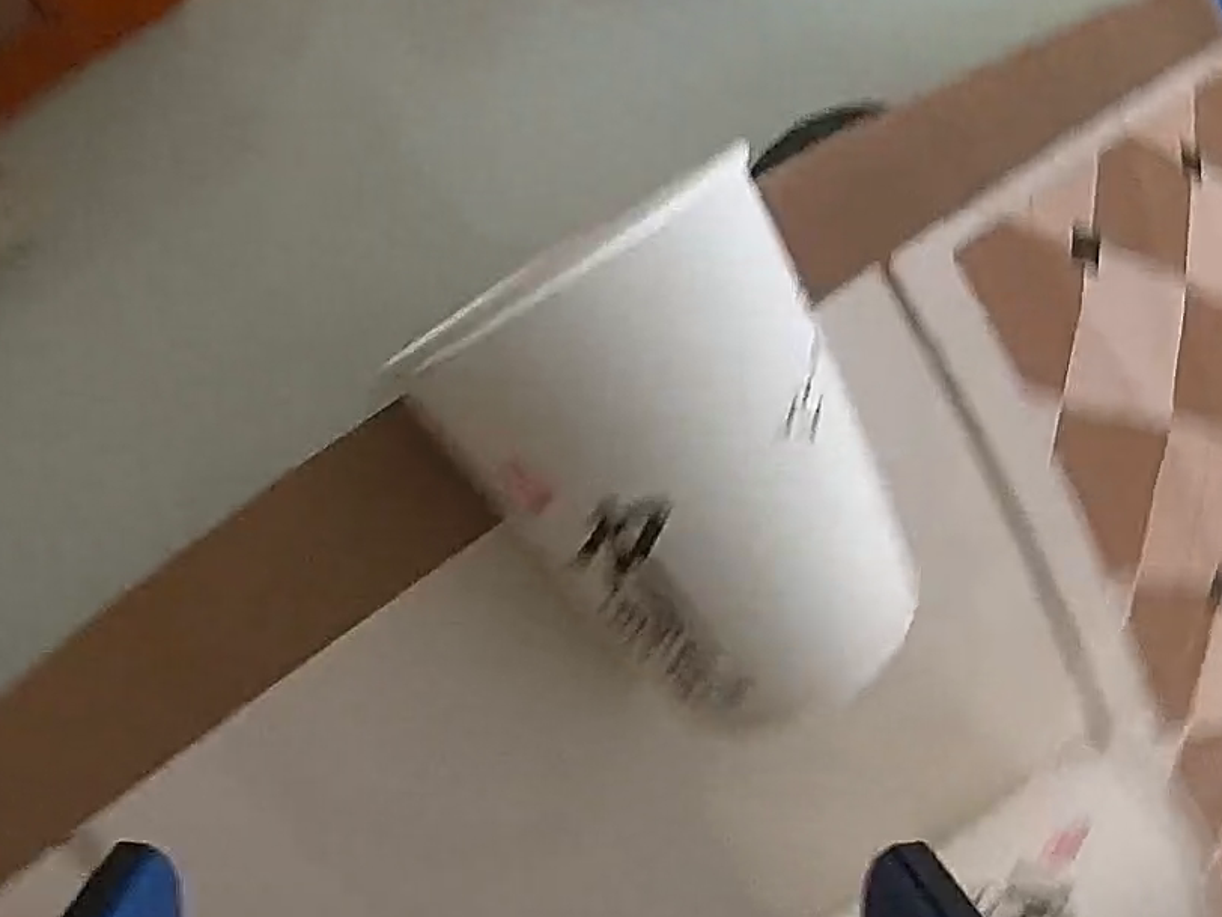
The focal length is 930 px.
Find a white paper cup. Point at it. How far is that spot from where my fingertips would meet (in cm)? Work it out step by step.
Where the fingertips would meet: at (516, 830), depth ≈ 13.1 cm
White paper cup: at (647, 401), depth ≈ 13.1 cm
Forward = object depth − fingertip depth = 13.1 − 13.1 = 0.0 cm
Right of the fingertips ≈ 1.9 cm
Down from the fingertips ≈ -6.2 cm
Distance = √(forward² + right² + down²) = √(0.0² + 1.9² + (-6.2)²) = 6.5 cm
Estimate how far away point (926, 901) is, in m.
0.093
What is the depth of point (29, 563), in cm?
17.2
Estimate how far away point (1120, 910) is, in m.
0.164
